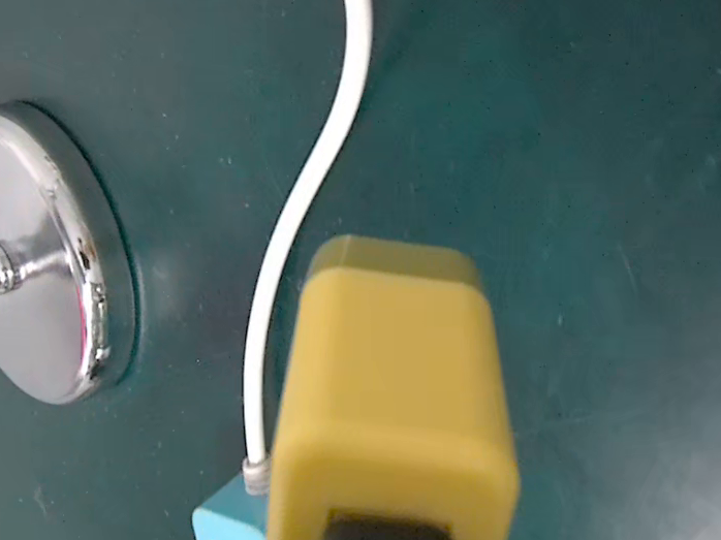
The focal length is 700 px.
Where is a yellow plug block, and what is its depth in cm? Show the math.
Location: (393, 443)
Edge pixels: (270, 465), (518, 483)
Size in the image = sqrt((518 - 270)^2 + (483 - 465)^2) = 249 px
Actual size: about 2.7 cm
Depth = focal length * actual size / size in the image = 700 * 2.7 / 249 = 7.6 cm
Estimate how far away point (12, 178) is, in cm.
32.2
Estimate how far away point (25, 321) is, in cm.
35.3
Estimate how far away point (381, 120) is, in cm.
22.0
